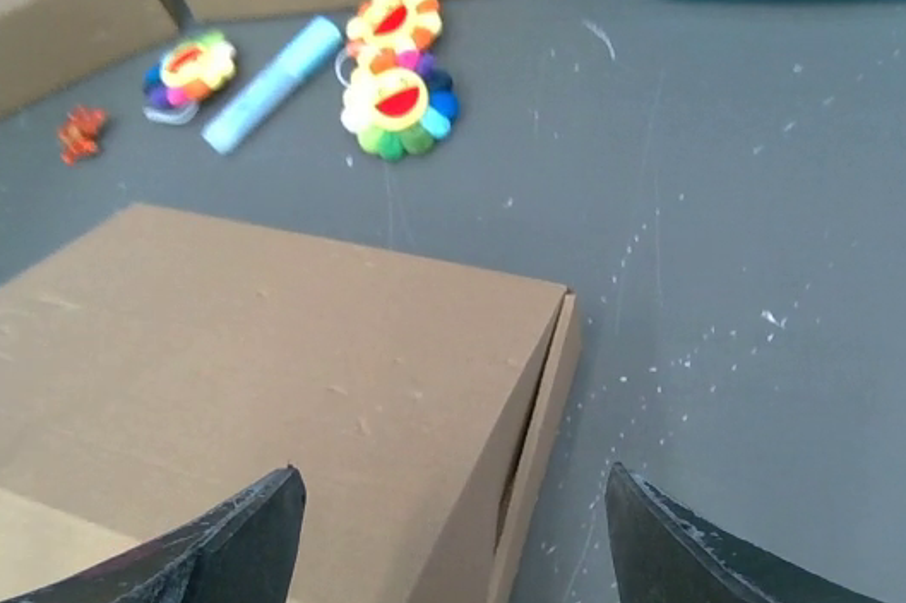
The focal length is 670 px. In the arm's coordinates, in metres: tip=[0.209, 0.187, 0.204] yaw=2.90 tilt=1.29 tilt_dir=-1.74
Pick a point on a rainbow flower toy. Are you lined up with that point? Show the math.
Rainbow flower toy: at (399, 110)
Where the gripper would land if it went straight down: (546, 587)
Error right in the picture ≈ -0.076 m
Error up in the picture ≈ 0.283 m
Picture right, in the arm's axes = (cos(yaw), sin(yaw)) = (cos(2.90), sin(2.90)) = (-0.971, 0.239)
Picture up, in the arm's axes = (-sin(yaw), cos(yaw)) = (-0.239, -0.971)
Move = error right × picture right + error up × picture up = -0.076 × (-0.971, 0.239) + 0.283 × (-0.239, -0.971) = (0.006, -0.293) m
New position = tip + move = (0.209, 0.187) + (0.006, -0.293) = (0.215, -0.106) m
Distance to move = √(0.006² + (-0.293)²) = 0.293 m
Lined up (within 0.02 m)? 0.293 ≥ 0.02, so no
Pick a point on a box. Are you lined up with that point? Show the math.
Box: at (180, 355)
Where the gripper would land if it went straight down: (546, 587)
Error right in the picture ≈ -0.133 m
Error up in the picture ≈ 0.080 m
Picture right, in the arm's axes = (cos(yaw), sin(yaw)) = (cos(2.90), sin(2.90)) = (-0.971, 0.239)
Picture up, in the arm's axes = (-sin(yaw), cos(yaw)) = (-0.239, -0.971)
Move = error right × picture right + error up × picture up = -0.133 × (-0.971, 0.239) + 0.080 × (-0.239, -0.971) = (0.110, -0.109) m
New position = tip + move = (0.209, 0.187) + (0.110, -0.109) = (0.319, 0.078) m
Distance to move = √(0.110² + (-0.109)²) = 0.155 m
Lined up (within 0.02 m)? 0.155 ≥ 0.02, so no
